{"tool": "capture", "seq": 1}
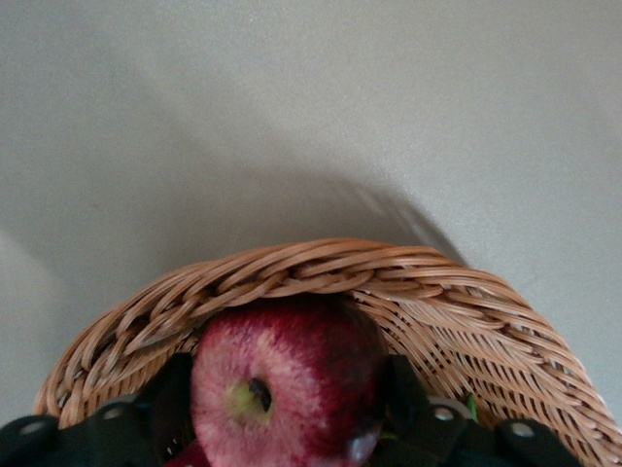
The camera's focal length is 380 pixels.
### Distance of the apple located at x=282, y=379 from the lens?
About 119 millimetres from the camera.

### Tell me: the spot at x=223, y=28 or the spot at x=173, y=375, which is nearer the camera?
The spot at x=173, y=375, by the look of it.

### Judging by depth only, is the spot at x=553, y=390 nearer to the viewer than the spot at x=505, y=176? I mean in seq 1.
yes

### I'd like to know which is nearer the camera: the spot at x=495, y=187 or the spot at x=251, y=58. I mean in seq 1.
Closer: the spot at x=251, y=58

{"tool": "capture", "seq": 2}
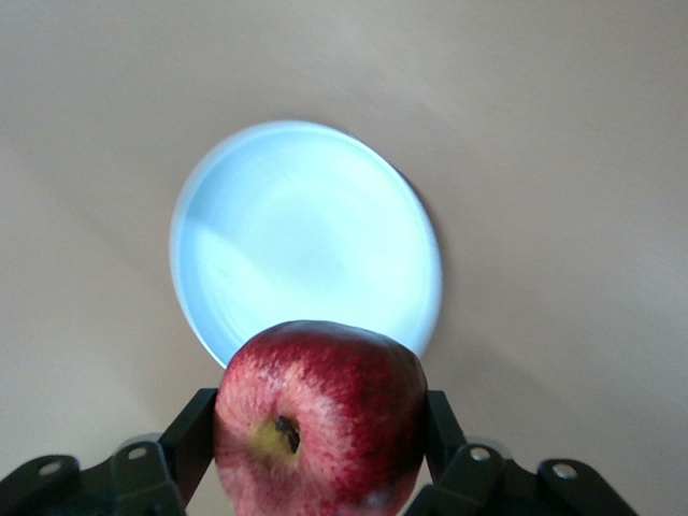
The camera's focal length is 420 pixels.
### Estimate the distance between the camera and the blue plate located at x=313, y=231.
Close to 302 millimetres.

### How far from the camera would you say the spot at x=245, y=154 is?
Estimated at 298 millimetres.

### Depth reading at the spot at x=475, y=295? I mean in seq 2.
Roughly 282 millimetres.

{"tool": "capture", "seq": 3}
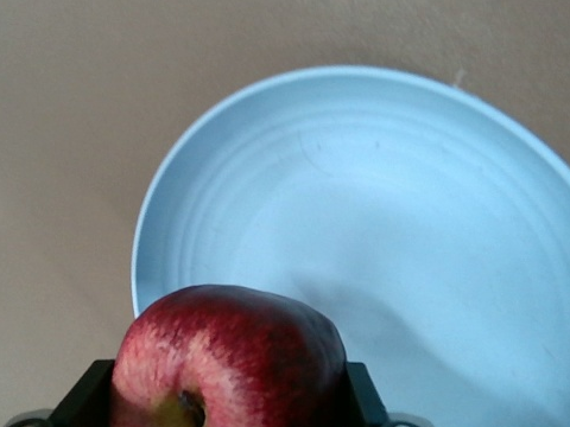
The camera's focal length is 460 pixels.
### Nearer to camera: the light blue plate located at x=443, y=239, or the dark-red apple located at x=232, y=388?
The dark-red apple is in front.

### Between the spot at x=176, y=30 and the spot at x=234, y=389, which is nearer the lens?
Closer: the spot at x=234, y=389

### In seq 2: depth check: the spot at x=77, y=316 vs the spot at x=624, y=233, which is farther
The spot at x=77, y=316 sits farther back.

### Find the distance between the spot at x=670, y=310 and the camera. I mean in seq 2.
The depth is 250 millimetres.

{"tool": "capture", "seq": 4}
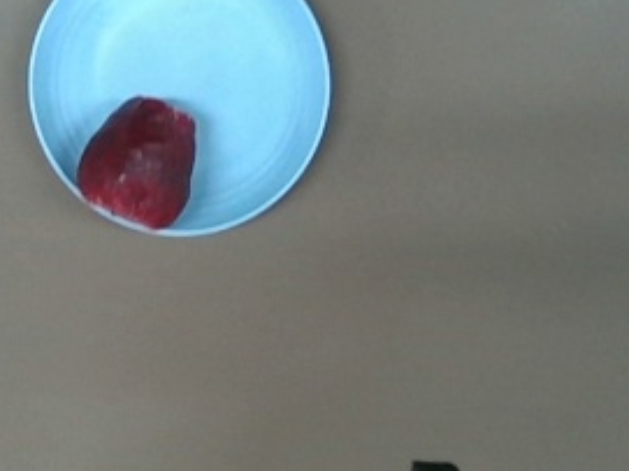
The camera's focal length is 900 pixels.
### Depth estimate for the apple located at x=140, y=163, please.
About 550 millimetres from the camera.

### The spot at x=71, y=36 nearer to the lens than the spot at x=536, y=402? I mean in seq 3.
no

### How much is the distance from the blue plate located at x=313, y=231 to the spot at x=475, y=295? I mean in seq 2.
About 122 millimetres.

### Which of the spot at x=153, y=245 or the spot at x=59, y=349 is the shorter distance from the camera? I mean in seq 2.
The spot at x=153, y=245 is nearer.

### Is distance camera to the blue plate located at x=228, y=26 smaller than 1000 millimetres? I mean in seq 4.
yes

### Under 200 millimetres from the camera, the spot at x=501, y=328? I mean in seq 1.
yes

